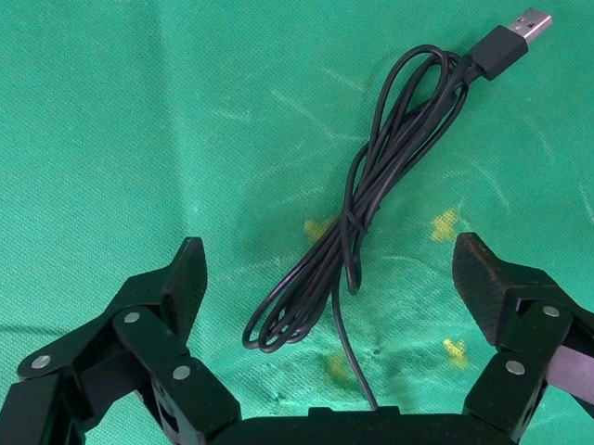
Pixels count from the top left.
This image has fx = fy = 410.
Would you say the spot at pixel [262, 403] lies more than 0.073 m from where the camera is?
yes
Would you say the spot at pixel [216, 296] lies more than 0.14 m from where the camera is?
yes
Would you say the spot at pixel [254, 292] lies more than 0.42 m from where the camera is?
no
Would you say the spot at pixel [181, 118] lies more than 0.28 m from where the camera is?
no
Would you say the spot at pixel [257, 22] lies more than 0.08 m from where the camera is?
yes
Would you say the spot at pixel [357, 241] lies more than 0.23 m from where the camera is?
no
